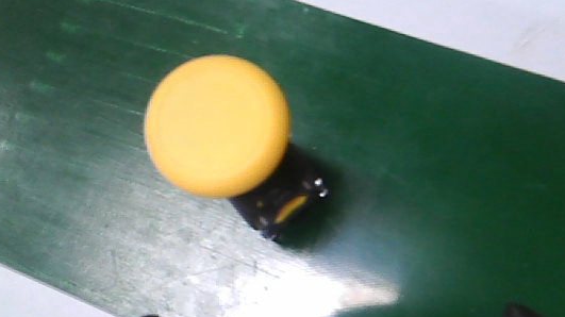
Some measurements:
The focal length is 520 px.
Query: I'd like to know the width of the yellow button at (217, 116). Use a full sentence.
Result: From the image, the width of the yellow button at (217, 116) is estimated at 3.5 centimeters.
